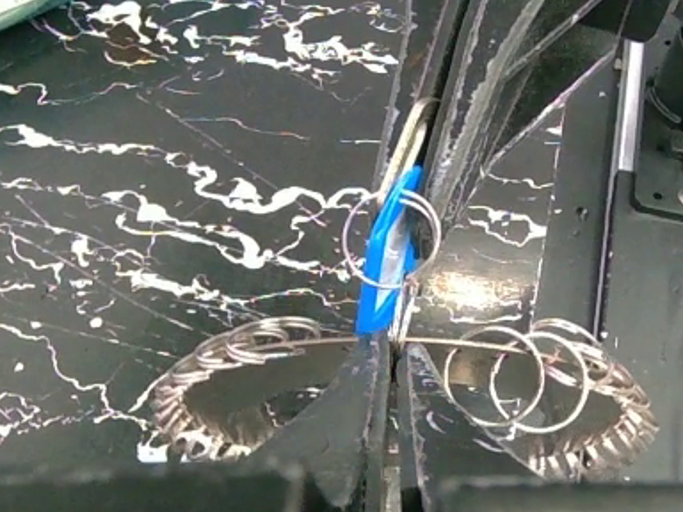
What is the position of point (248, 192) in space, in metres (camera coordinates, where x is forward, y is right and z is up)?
(0.470, -0.061, 0.042)

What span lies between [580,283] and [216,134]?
0.877 ft

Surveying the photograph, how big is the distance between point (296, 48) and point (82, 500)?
1.710 ft

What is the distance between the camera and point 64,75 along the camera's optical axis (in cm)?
52.7

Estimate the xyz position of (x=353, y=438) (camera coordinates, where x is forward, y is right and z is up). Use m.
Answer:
(0.090, 0.002, -0.024)

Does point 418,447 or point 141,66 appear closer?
point 418,447

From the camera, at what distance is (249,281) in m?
0.44

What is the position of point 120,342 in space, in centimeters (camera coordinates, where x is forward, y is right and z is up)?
(42.4, -13.1, -5.1)

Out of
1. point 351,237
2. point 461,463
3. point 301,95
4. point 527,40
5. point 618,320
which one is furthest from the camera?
point 301,95

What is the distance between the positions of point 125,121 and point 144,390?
0.654 ft

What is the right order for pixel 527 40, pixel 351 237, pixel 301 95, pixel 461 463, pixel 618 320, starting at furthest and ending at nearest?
pixel 301 95, pixel 351 237, pixel 618 320, pixel 527 40, pixel 461 463

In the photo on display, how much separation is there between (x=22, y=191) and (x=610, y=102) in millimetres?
416

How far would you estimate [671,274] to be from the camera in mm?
419

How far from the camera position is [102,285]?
444 millimetres

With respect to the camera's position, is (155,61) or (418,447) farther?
(155,61)

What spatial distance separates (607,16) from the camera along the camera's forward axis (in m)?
0.16

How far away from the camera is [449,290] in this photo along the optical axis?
1.400 feet

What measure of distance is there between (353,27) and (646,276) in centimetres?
28.6

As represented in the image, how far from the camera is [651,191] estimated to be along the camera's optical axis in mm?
442

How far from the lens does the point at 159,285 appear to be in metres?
0.44

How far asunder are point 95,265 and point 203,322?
0.269 feet

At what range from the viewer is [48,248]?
458 mm

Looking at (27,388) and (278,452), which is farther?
(27,388)
